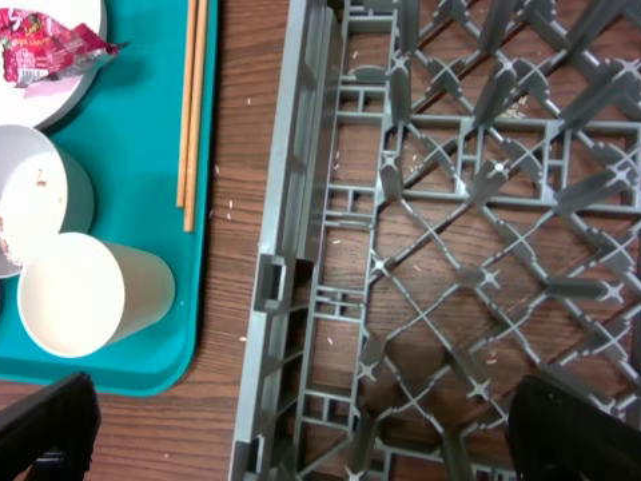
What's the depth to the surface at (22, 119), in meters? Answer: 0.381 m
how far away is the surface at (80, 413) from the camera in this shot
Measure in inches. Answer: 3.4 in
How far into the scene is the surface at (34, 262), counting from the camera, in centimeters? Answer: 26.7 cm
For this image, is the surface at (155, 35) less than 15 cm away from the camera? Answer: nope
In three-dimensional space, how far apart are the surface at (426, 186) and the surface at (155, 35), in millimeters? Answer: 261 mm
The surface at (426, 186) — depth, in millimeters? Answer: 305 mm
